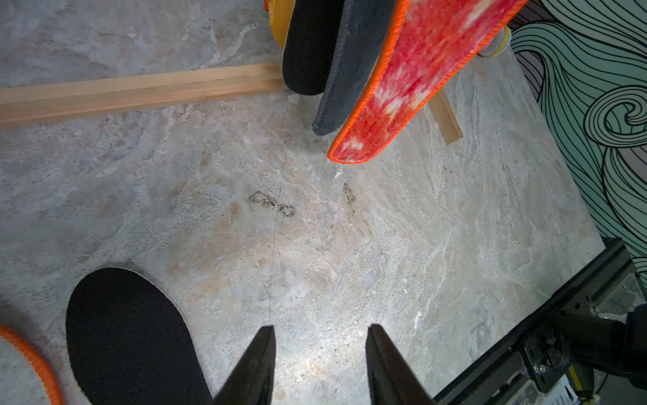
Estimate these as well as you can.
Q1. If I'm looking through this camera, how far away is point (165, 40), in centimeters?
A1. 26.8 centimeters

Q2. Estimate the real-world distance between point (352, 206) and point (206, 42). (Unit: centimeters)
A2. 26.8 centimeters

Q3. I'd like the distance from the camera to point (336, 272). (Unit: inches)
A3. 10.7 inches

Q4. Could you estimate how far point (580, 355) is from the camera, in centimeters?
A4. 33.2 centimeters

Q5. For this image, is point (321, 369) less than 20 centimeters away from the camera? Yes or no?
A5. no

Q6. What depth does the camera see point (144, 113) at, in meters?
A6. 0.243 meters

